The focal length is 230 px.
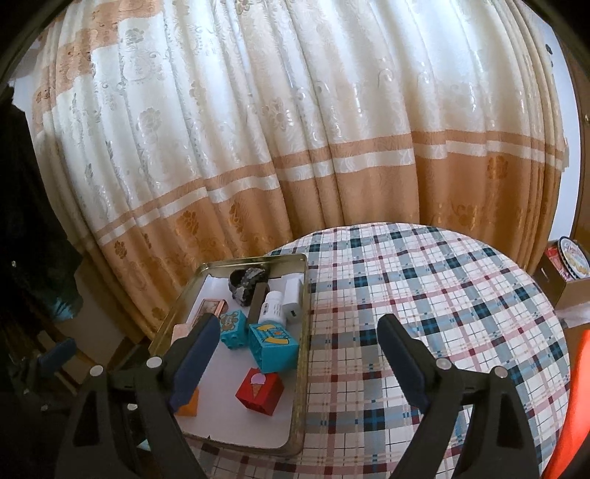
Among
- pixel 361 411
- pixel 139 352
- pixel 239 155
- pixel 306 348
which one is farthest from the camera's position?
pixel 239 155

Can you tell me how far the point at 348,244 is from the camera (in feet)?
1.412

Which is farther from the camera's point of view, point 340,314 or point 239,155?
point 239,155

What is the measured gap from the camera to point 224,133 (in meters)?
0.514

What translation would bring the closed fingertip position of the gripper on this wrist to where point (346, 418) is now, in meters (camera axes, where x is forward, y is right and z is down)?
(0.048, 0.048, 0.126)

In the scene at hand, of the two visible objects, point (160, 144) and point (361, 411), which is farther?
point (160, 144)

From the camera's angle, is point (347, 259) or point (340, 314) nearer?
point (340, 314)

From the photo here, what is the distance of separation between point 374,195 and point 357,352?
359 mm

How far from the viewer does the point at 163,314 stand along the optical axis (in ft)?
2.859

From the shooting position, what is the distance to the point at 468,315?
0.224 metres

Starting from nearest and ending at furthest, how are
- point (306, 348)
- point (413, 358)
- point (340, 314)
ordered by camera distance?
1. point (413, 358)
2. point (306, 348)
3. point (340, 314)

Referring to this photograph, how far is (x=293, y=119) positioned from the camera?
42.7cm

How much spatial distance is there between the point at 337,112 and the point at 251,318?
16.39 inches

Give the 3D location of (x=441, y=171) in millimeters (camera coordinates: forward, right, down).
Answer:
(422, 333, -191)

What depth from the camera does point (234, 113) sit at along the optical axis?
1.563ft

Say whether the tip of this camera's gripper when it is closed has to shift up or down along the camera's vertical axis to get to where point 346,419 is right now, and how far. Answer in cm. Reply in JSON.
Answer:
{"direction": "down", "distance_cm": 12.7}

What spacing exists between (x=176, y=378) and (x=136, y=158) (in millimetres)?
718

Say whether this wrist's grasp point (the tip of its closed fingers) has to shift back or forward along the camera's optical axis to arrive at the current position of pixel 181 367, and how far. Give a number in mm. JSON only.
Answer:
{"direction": "back", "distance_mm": 61}

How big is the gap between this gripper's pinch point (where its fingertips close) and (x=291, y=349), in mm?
99

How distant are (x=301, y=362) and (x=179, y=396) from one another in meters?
0.159

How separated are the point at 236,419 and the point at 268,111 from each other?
0.541 meters

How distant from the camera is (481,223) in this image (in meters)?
0.530

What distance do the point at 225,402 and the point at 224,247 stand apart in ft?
1.898

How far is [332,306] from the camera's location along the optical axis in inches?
12.52

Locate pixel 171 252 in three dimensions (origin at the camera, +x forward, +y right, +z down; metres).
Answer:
(0.698, -0.436, -0.004)

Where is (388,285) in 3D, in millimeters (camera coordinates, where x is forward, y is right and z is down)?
(321, 137, 48)

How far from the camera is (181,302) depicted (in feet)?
1.041
